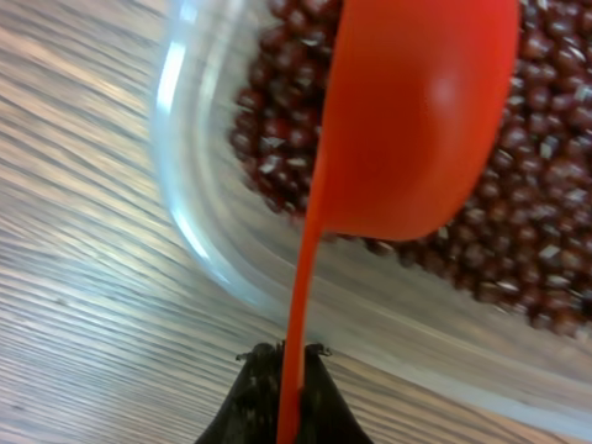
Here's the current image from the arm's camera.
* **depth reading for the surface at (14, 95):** 13.9 centimeters.
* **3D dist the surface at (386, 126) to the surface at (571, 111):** 5.8 centimeters.
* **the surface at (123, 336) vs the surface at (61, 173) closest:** The surface at (61, 173).
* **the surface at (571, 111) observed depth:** 11.4 centimeters.
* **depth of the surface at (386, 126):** 10.2 centimeters.
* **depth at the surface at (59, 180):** 14.9 centimeters.
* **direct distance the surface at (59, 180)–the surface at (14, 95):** 3.3 centimeters.
